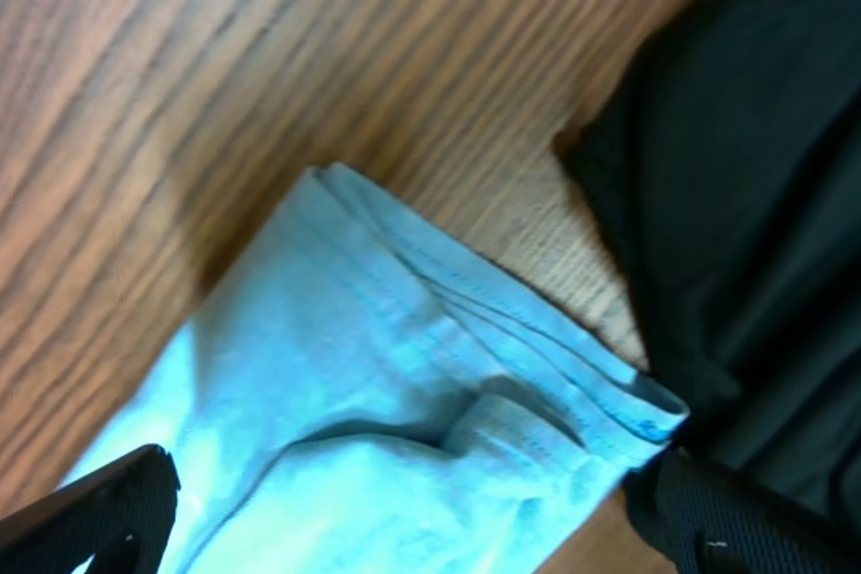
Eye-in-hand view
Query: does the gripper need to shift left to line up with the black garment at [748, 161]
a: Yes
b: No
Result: b
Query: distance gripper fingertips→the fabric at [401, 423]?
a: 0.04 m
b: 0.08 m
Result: b
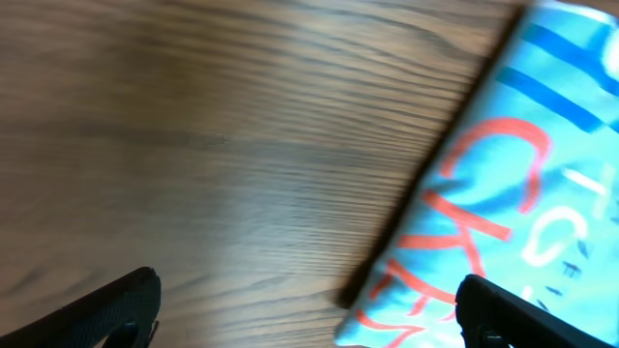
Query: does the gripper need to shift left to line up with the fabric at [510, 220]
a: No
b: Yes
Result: a
